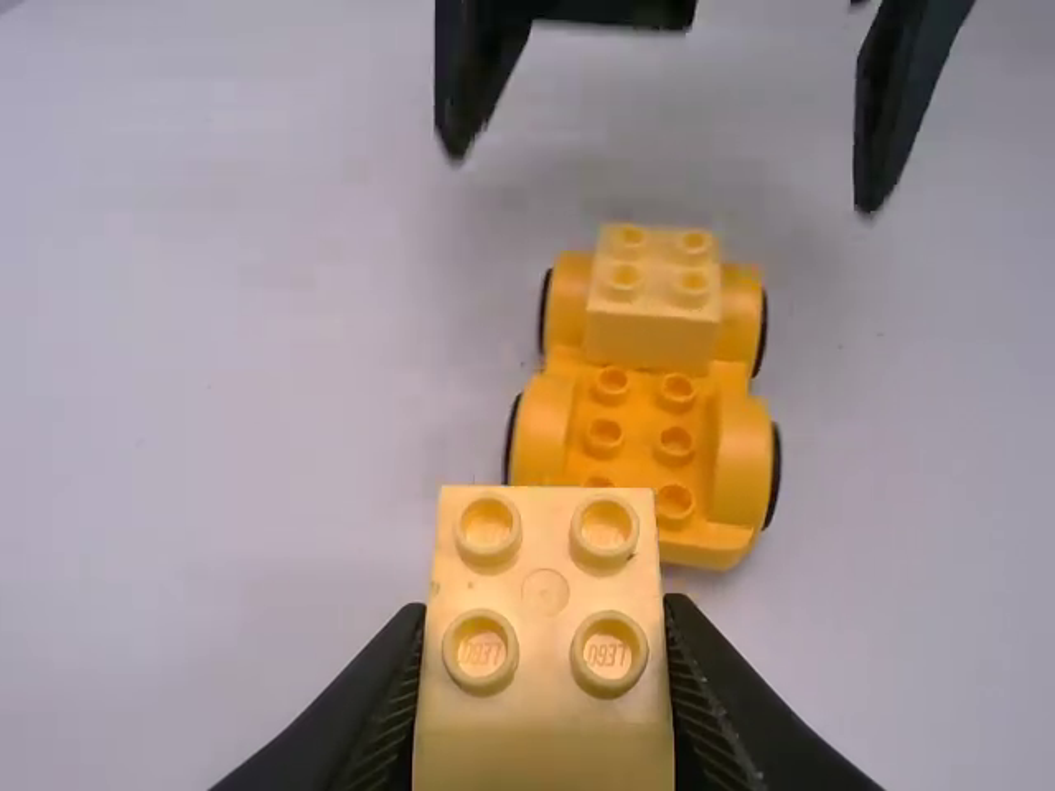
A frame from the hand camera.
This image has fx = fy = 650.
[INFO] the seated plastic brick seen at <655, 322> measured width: 3.2 centimetres
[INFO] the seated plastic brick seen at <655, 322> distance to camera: 15.2 centimetres
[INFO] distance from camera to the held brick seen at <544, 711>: 7.9 centimetres
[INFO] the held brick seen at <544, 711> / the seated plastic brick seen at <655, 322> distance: 9.6 centimetres
